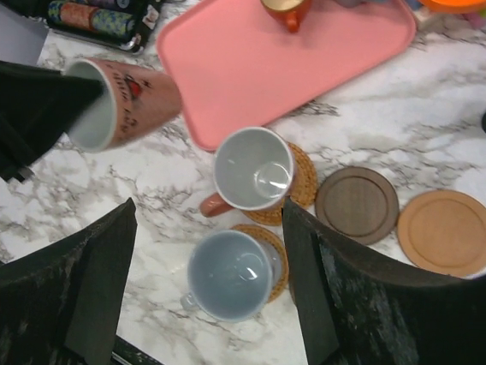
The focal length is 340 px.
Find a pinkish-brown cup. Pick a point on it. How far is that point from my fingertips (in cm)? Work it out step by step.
Where the fingertips would meet: pixel (208, 210), depth ≈ 14.9 cm
Pinkish-brown cup: pixel (140, 99), depth ≈ 24.8 cm
Ahead = object depth - fingertip depth = 24.8 - 14.9 = 9.9 cm
Right of the fingertips ≈ -5.4 cm
Down from the fingertips ≈ -6.9 cm
Total distance = sqrt(ahead^2 + right^2 + down^2) = sqrt(9.9^2 + (-5.4)^2 + (-6.9)^2) = 13.2 cm
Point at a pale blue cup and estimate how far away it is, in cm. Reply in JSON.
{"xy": [234, 269], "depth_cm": 38.1}
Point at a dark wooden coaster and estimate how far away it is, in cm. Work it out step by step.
Position in the image: (358, 200)
Opposite edges: (323, 183), (395, 222)
Span in pixels = sqrt((395 - 323)^2 + (222 - 183)^2) = 82 px
Real span ≈ 8.7 cm
Distance = focal length * real span / span in pixels = 340 * 8.7 / 82 = 36.1 cm
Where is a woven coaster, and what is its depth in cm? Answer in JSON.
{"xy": [269, 236], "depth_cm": 41.2}
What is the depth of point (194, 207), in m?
0.460
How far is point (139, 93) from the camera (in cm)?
24.7
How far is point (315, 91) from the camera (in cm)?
42.4
